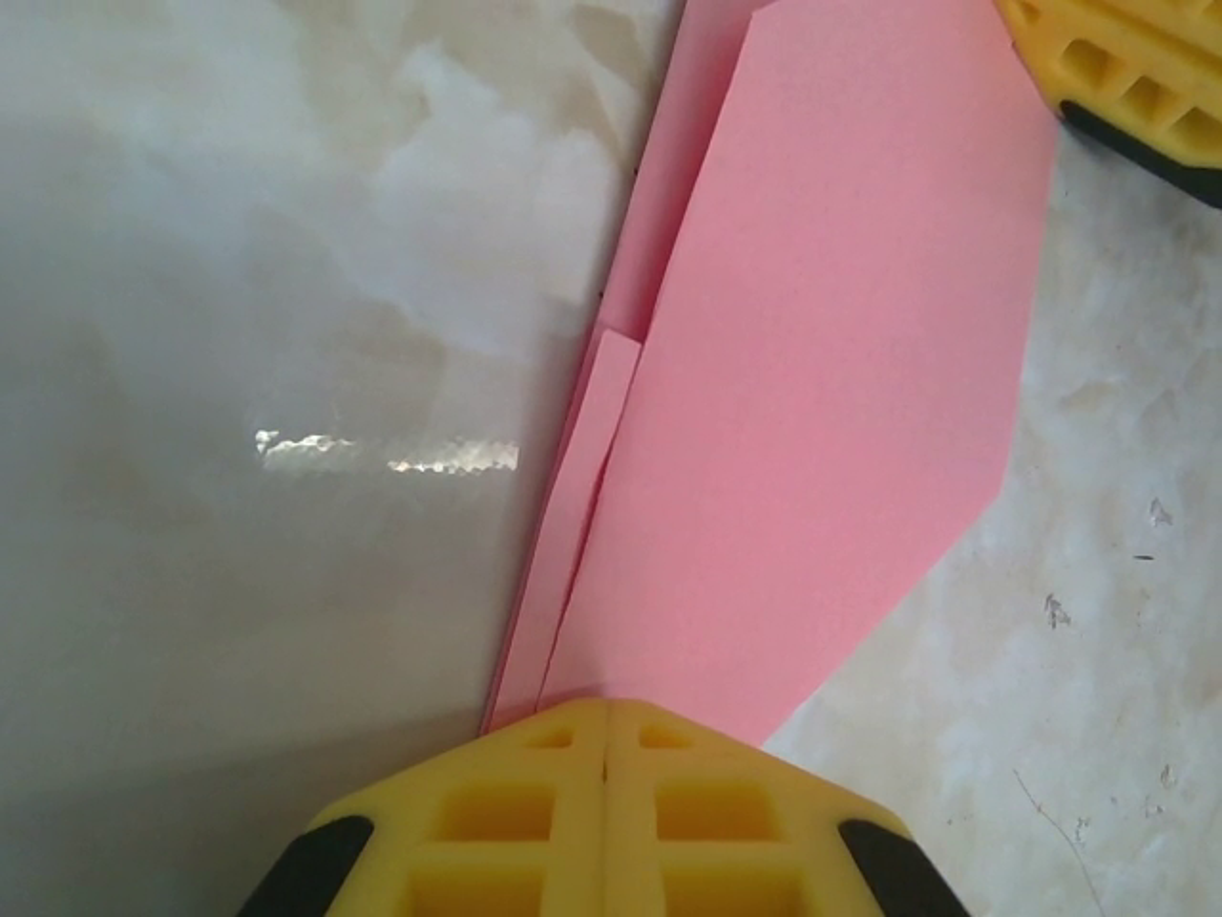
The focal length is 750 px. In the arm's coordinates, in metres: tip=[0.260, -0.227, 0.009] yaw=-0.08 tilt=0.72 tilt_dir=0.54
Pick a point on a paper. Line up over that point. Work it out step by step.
Paper: at (821, 383)
Going straight down, the gripper lands at: (591, 730)
Error right in the image ≈ 0.041 m
Error up in the image ≈ 0.045 m
Image right, in the arm's axes = (cos(yaw), sin(yaw)) = (cos(-0.08), sin(-0.08)) = (0.997, -0.080)
Image up, in the arm's axes = (-sin(yaw), cos(yaw)) = (0.080, 0.997)
Move = error right · image right + error up · image up = 0.041 · (0.997, -0.080) + 0.045 · (0.080, 0.997) = (0.044, 0.042) m
Goal = tip + move = (0.260, -0.227) + (0.044, 0.042) = (0.304, -0.185) m
Distance to move = √(0.044² + 0.042²) = 0.061 m
Lined up before moving (within 0.02 m)? 0.061 ≥ 0.02, so no
